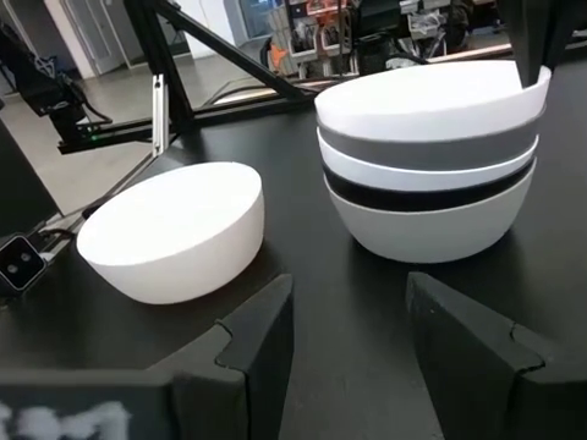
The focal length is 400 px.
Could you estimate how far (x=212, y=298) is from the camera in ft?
1.040

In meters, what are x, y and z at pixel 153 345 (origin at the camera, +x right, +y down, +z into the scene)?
(-0.101, 0.090, 0.289)

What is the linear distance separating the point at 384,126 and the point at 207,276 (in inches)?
6.70

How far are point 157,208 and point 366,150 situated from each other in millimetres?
240

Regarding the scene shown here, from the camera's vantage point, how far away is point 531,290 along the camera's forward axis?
9.66 inches

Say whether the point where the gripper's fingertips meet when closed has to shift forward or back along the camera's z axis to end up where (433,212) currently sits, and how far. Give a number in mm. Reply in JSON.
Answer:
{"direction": "forward", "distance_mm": 134}

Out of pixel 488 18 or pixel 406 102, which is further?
pixel 488 18

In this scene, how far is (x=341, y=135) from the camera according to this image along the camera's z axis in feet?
0.798

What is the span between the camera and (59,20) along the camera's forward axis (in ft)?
15.575

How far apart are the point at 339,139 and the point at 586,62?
0.526 meters

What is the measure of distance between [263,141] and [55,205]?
2.542m

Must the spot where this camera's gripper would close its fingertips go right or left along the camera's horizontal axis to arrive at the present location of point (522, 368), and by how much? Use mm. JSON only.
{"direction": "right", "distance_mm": 18}

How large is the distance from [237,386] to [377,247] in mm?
245

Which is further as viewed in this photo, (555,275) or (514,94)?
(555,275)

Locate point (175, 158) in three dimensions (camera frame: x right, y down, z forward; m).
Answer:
(-0.182, -0.096, 0.620)

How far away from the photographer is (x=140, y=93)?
385.6 centimetres

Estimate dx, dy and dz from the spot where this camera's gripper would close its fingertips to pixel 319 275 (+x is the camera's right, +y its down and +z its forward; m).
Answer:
(0.005, 0.024, 0.200)

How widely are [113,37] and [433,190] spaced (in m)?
6.005

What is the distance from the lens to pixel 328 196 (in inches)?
16.18

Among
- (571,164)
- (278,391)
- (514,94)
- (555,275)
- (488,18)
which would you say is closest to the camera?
(278,391)

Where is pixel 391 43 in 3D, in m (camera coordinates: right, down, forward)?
(0.164, -0.295, 0.650)

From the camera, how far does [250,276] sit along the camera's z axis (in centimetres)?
32.8

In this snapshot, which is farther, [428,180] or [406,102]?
[406,102]

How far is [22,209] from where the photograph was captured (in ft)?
7.723

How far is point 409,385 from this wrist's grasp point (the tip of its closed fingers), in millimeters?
136

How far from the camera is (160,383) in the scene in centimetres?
3.5

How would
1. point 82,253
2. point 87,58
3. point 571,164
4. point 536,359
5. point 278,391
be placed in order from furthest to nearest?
point 87,58 → point 571,164 → point 82,253 → point 278,391 → point 536,359
